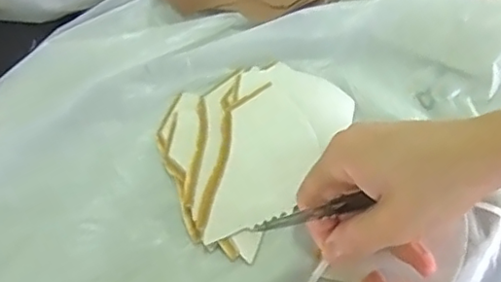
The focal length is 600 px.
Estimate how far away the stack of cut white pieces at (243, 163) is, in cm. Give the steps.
Opposite edges: (309, 73), (196, 243)
Real span ≈ 12.7 cm
Span in pixels = √((309 − 196)² + (243 − 73)²) = 204 px
Depth = focal length × real span / span in pixels = 600 × 12.7 / 204 = 37.4 cm
